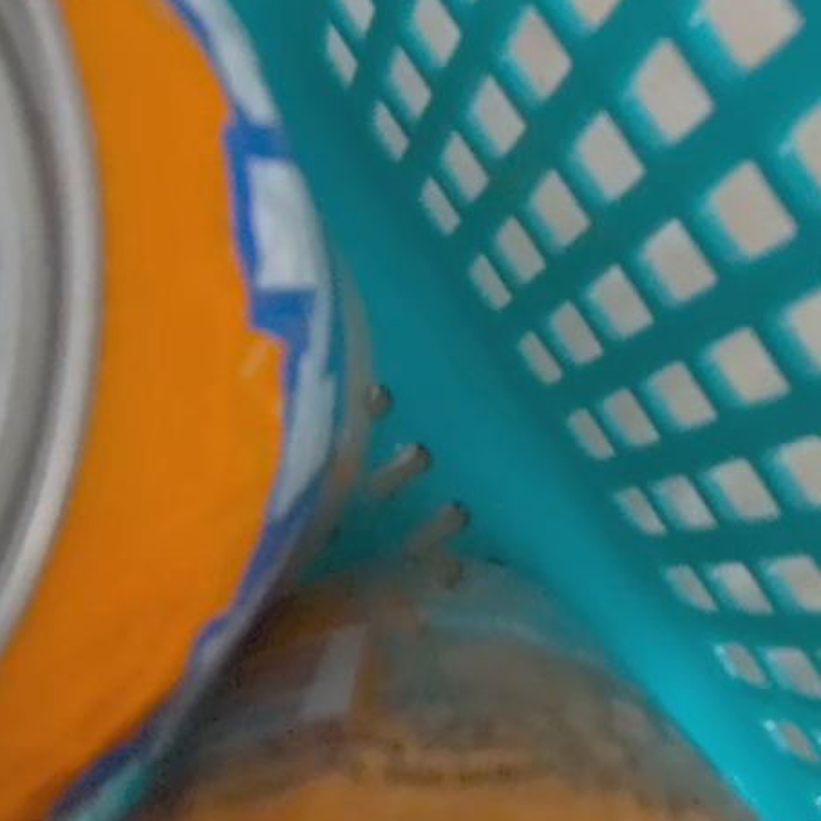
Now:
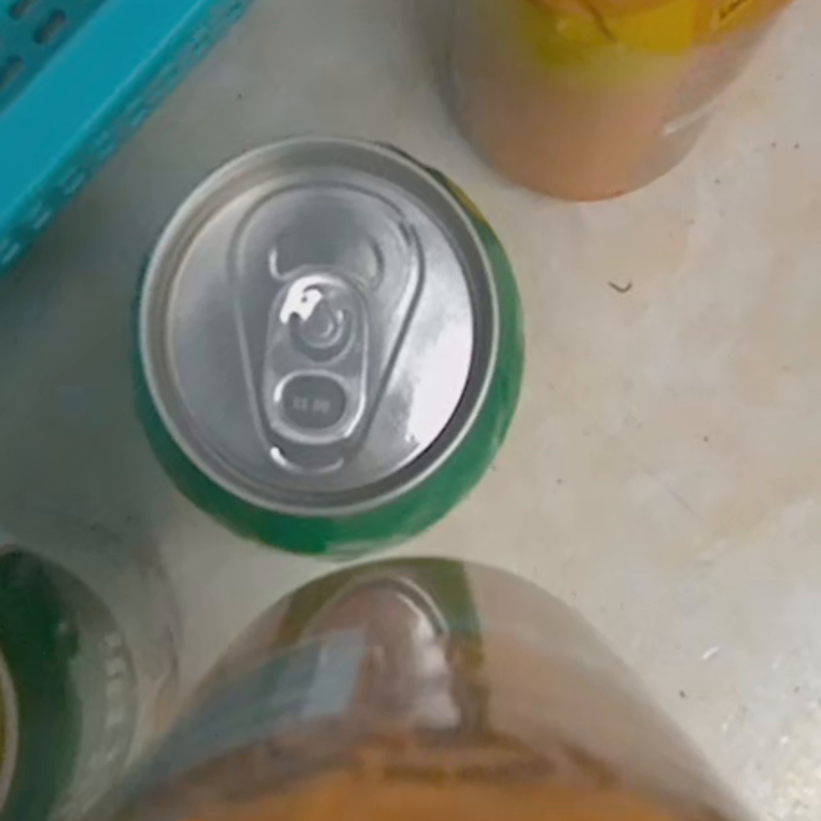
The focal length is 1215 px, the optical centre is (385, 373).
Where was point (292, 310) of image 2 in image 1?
out of view
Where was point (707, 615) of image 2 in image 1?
out of view
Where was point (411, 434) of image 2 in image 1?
out of view
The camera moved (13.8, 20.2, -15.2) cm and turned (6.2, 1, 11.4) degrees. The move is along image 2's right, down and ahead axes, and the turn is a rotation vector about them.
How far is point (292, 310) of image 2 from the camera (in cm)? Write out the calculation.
In image 1: out of view, so can't triangulate
Estimated depth ≈ 18.3 cm
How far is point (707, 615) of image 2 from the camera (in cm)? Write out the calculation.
In image 1: out of view, so can't triangulate
Estimated depth ≈ 28.8 cm
